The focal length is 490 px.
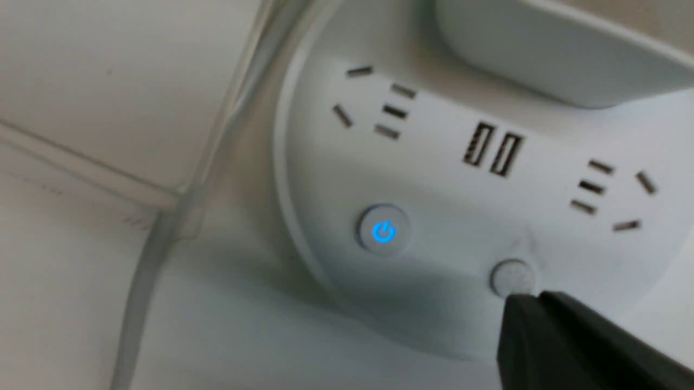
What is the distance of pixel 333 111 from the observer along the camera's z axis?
0.148 m

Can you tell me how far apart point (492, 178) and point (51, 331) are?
16.7 cm

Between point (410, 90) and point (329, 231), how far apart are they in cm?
4.9

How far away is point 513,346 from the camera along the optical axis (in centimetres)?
9.1

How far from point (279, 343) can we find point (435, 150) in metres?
0.092

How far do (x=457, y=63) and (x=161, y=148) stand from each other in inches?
3.51

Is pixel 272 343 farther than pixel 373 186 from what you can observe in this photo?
Yes

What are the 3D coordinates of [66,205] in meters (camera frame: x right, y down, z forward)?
(-0.105, 0.000, 0.178)

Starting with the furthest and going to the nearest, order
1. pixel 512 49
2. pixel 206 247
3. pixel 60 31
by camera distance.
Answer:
pixel 206 247
pixel 60 31
pixel 512 49

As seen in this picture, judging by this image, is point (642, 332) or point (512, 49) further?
point (642, 332)

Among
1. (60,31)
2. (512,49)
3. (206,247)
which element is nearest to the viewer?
(512,49)

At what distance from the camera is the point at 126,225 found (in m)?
0.178

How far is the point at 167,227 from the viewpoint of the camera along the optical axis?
0.177 meters

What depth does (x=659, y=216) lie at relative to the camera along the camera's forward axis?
149 mm

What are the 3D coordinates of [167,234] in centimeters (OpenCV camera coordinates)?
(-6.9, 1.1, 17.8)

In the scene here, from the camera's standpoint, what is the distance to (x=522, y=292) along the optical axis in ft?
0.492

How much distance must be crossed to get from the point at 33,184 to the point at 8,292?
4.2 centimetres

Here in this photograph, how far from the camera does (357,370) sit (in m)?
0.182

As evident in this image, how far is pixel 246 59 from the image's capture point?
0.144 metres

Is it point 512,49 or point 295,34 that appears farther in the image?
point 295,34

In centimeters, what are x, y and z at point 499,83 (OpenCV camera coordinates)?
(4.2, -3.6, 14.5)

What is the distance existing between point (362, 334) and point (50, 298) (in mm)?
116

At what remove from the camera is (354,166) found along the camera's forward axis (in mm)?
149
